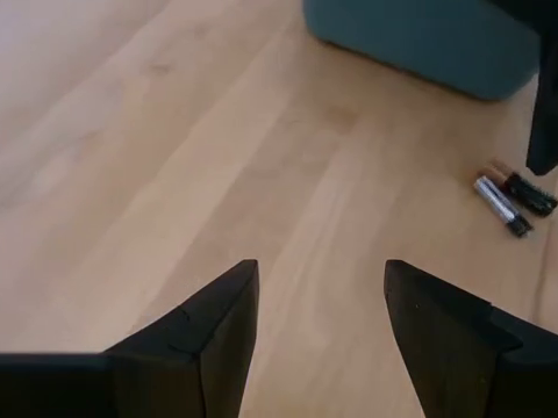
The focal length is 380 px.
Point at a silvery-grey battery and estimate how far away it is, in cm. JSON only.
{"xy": [488, 191], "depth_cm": 23.4}
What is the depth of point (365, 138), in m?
0.259
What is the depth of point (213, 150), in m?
0.248
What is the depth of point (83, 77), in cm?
27.3
